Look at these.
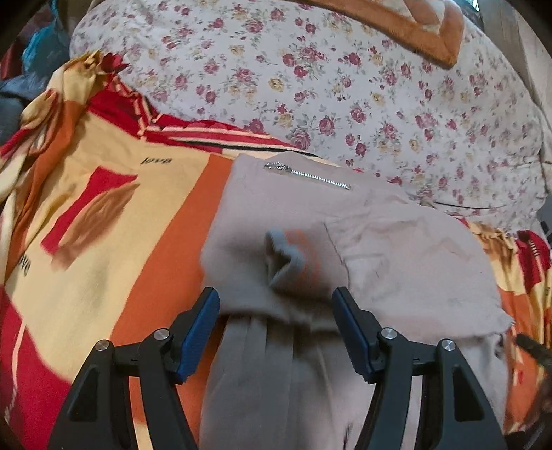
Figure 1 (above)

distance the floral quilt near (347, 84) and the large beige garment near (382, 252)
It comes to 29 cm.
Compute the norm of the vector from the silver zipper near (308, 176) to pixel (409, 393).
23 cm or so.
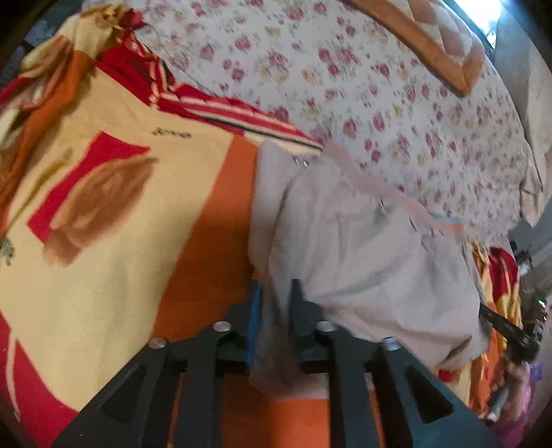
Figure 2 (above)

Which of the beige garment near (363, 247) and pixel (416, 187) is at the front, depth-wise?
The nearer one is the beige garment near (363, 247).
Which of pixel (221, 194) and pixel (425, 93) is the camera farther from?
Pixel (425, 93) lies farther out.
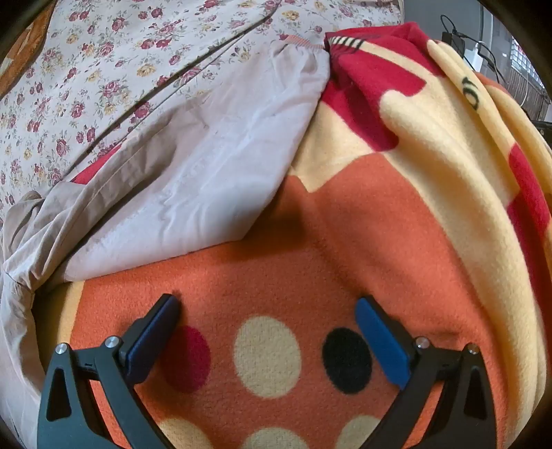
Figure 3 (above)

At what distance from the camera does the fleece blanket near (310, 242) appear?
The camera is 12 cm from the fleece blanket near (310, 242).
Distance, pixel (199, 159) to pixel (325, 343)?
About 16 cm apart.
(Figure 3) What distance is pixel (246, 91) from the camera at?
19 cm or so.
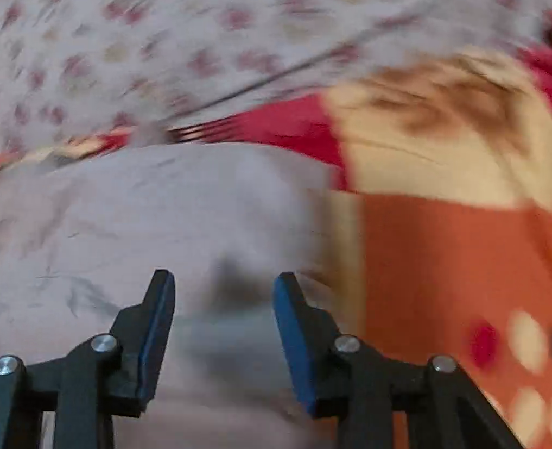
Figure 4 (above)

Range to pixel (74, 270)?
Approximately 19 cm.
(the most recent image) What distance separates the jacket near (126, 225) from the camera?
20 cm or so.
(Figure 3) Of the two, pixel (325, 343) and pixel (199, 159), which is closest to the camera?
Pixel (325, 343) is closer.
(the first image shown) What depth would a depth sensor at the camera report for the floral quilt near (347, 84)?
Its depth is about 30 cm.
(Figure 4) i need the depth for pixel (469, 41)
Somewhere near 28 cm.
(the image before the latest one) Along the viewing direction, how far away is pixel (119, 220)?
13 cm.
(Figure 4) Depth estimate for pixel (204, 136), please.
32 cm or so.
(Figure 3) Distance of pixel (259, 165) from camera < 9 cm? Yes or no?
no
